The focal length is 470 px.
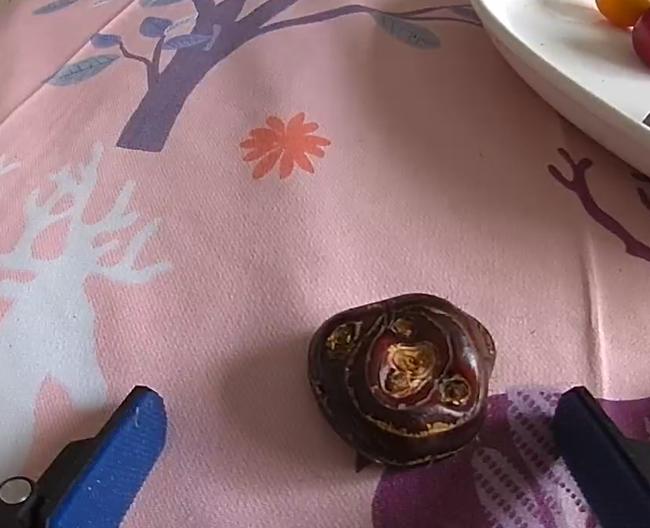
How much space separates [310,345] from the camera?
4.46 inches

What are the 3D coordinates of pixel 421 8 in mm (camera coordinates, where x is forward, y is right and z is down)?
(239, 54, -147)

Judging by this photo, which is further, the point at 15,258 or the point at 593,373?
the point at 15,258

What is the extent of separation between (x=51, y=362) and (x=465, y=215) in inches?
5.37

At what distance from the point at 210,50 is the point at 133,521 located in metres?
0.21

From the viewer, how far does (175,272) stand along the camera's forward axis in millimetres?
140

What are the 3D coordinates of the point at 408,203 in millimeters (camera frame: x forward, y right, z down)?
(150, 27, -20)

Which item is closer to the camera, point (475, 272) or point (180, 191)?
point (475, 272)

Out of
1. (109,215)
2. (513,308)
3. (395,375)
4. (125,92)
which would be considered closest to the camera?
(395,375)

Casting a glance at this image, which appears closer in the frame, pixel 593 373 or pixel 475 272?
pixel 593 373

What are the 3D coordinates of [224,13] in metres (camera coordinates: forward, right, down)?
(0.243, -0.060, -0.145)

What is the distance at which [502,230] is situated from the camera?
5.57 inches

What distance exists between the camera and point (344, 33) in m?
0.22

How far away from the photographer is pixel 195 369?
12.1 centimetres

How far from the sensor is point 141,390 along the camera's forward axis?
0.351ft

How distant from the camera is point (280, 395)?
11.6 centimetres

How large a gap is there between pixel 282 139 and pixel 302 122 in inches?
0.45

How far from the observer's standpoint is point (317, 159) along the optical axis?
6.43 inches

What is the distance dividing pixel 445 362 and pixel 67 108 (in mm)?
205

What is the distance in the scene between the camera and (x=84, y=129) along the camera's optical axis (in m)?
0.18

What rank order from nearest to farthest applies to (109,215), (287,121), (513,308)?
(513,308)
(109,215)
(287,121)

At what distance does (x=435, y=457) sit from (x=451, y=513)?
1.6 centimetres

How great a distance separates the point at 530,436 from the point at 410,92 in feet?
0.46
